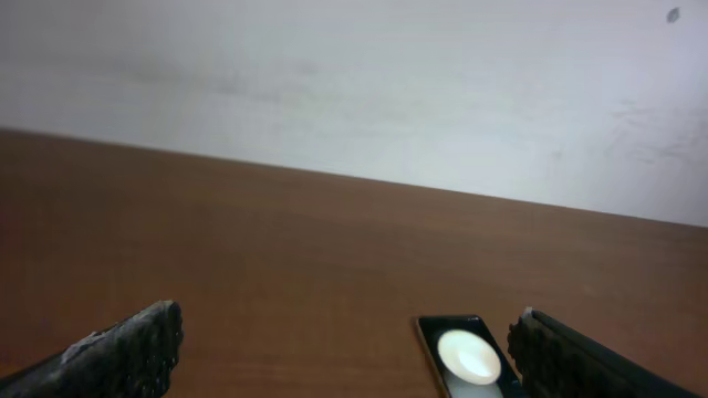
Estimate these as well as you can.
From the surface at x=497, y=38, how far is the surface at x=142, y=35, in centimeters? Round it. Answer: 53
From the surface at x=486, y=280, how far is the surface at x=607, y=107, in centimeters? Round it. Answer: 39
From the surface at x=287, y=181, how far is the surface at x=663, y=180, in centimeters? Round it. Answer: 68
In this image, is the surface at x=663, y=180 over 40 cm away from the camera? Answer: yep
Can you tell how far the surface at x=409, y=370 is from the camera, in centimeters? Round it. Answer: 31
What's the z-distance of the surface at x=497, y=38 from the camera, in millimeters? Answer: 539
